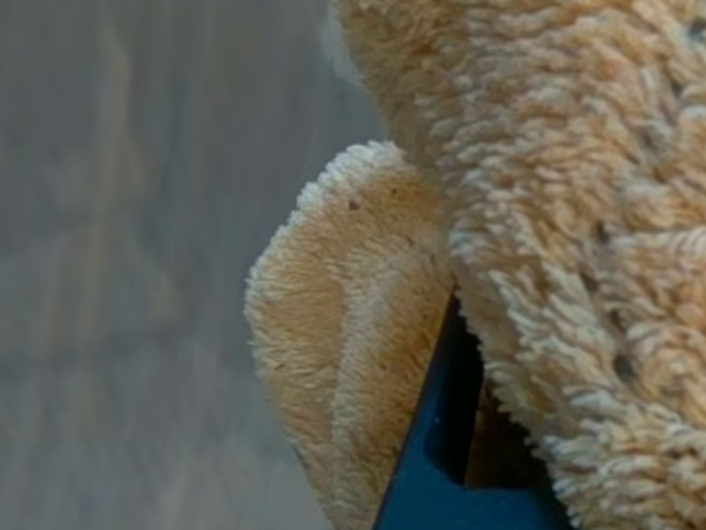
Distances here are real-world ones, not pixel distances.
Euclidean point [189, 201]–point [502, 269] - 15.1 cm
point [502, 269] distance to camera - 7.8 cm
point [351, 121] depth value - 22.3 cm
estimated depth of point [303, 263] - 14.6 cm
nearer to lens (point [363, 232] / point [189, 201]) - point [363, 232]
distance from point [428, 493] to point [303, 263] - 6.6 cm
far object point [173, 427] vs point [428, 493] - point [173, 427]
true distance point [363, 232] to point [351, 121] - 9.2 cm
